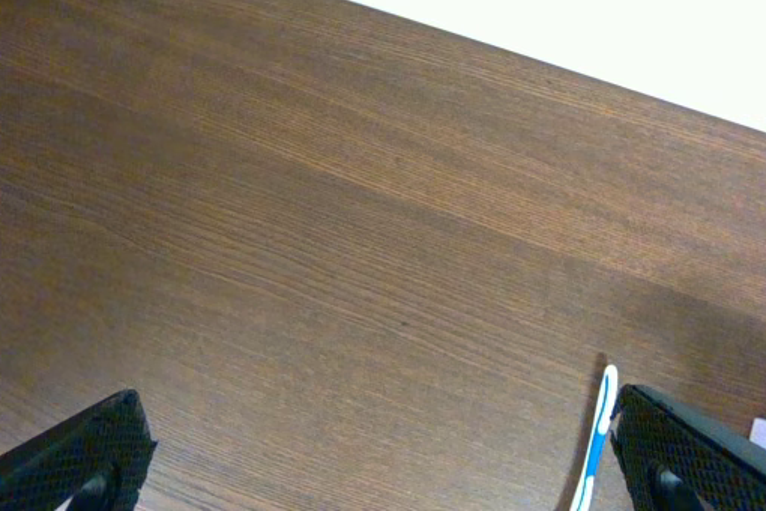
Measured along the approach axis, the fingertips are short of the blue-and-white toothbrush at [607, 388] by 21 cm.
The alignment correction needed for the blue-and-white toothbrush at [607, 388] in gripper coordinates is 16 cm right and 19 cm down.
